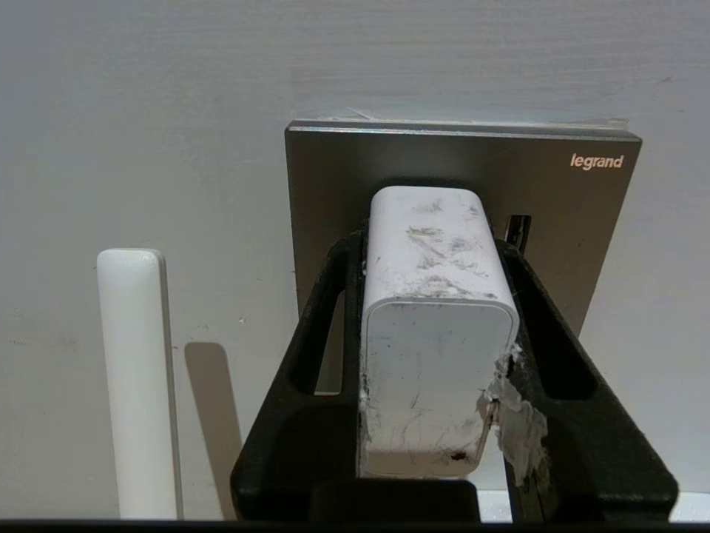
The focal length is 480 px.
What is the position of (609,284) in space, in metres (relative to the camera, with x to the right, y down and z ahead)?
(0.077, 0.005, 0.140)

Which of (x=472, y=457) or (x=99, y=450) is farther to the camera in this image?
(x=99, y=450)

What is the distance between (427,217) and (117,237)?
0.297ft

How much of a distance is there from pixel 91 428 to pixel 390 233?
14.6cm

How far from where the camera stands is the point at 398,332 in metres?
0.089

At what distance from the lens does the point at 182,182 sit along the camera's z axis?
0.431 ft

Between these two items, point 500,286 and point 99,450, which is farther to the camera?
point 99,450

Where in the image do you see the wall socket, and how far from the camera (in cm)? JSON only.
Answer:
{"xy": [573, 208], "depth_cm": 11.9}

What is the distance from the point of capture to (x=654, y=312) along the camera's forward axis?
14.4 centimetres

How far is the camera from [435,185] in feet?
0.391

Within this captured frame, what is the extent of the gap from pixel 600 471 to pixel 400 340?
0.129 ft

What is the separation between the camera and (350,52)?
113 millimetres

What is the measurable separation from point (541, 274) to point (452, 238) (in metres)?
0.044

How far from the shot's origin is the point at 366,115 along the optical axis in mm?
120

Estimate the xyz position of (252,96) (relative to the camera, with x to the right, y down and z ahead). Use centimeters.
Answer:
(-2.5, -4.2, 12.0)

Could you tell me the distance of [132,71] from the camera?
11.8 centimetres

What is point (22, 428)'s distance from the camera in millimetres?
181
